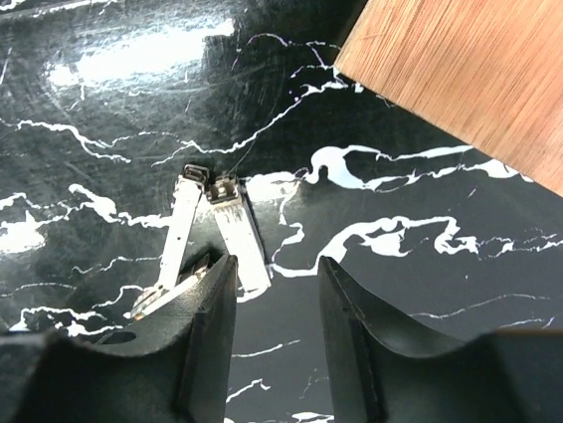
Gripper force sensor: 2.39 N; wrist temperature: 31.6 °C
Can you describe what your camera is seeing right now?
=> I see a shiny black surface with white marble-like veins, a few slim silvery metal objects near my dark gripper fingers, and the corner of a wood-grain board or box at the top right.
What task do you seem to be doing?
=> I seem to be reaching to pick up or move the small metallic objects, though the photo alone doesn't make it certain.
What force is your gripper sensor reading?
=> My gripper force sensor reads 2.39 N.
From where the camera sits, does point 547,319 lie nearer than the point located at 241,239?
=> no
